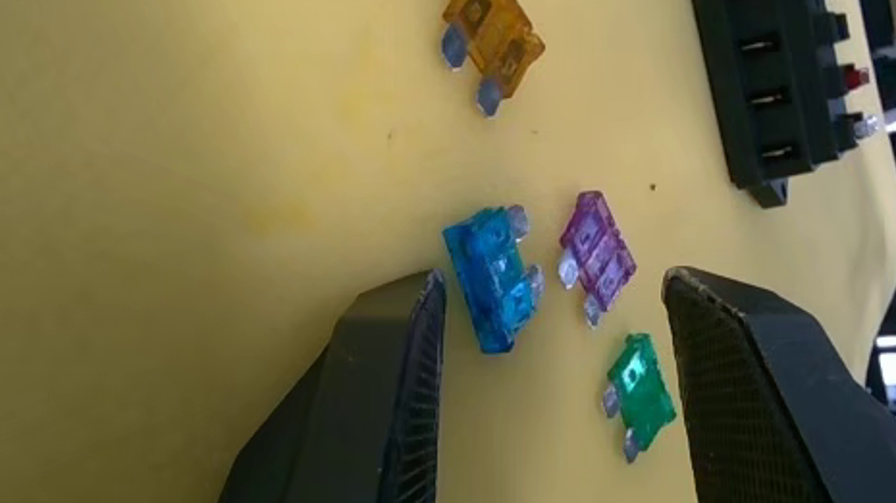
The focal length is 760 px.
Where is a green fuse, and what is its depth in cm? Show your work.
Position in the image: (642, 390)
Endpoints: (620, 351), (652, 444)
Apparent size = √((652 − 620)² + (444 − 351)²) = 98 px
Physical size ≈ 1.9 cm
Distance from the camera = focal length × physical size ÷ apparent size = 760 × 1.9 ÷ 98 = 14.7 cm
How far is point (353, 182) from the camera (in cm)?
9.3
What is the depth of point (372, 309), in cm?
8.4
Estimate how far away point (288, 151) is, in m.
0.085
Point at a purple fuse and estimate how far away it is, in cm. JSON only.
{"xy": [594, 251], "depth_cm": 13.6}
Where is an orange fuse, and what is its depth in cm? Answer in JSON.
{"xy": [492, 29], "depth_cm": 11.6}
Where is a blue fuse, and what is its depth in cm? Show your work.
Position in the image: (492, 280)
Endpoints: (480, 210), (520, 333)
Apparent size = √((520 − 480)² + (333 − 210)²) = 129 px
Physical size ≈ 1.9 cm
Distance from the camera = focal length × physical size ÷ apparent size = 760 × 1.9 ÷ 129 = 11.2 cm
